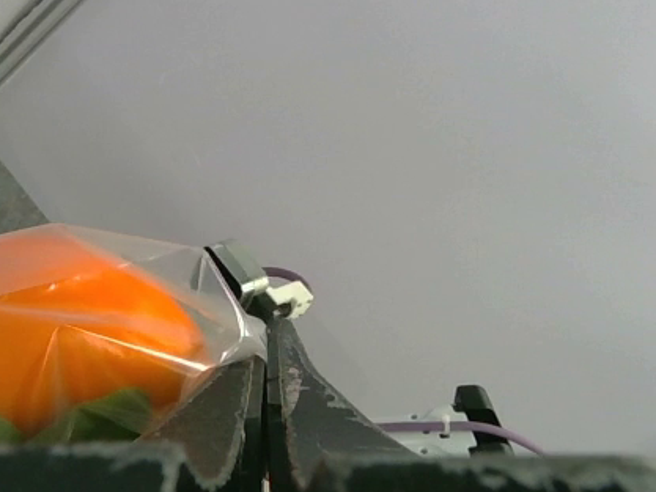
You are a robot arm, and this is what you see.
**Question:** I'd like the distance from the camera to the point at (340,212). Tell me briefly.
**Answer:** The range from the camera to the point at (340,212) is 85.2 centimetres.

**Question:** I'd like the distance from the camera to the point at (532,90). Tell me briefly.
**Answer:** The range from the camera to the point at (532,90) is 78.9 centimetres.

**Question:** I'd like the distance from the camera to the point at (268,291). Tell me briefly.
**Answer:** The range from the camera to the point at (268,291) is 37.5 centimetres.

**Question:** I'd like the distance from the camera to the point at (501,161). Tell me briefly.
**Answer:** The range from the camera to the point at (501,161) is 81.6 centimetres.

**Question:** I'd like the distance from the camera to the point at (642,351). Tell me briefly.
**Answer:** The range from the camera to the point at (642,351) is 87.0 centimetres.

**Question:** I'd like the distance from the camera to the point at (197,154). Tell me briefly.
**Answer:** The range from the camera to the point at (197,154) is 84.7 centimetres.

**Question:** In this picture, how far from the camera is the point at (529,371)? Tell me briefly.
**Answer:** Along the camera's viewing axis, the point at (529,371) is 89.0 centimetres out.

**Question:** what's the real distance the point at (197,154) to the point at (532,90)
Tell me briefly.
**Answer:** The distance separating the point at (197,154) and the point at (532,90) is roughly 44.7 centimetres.

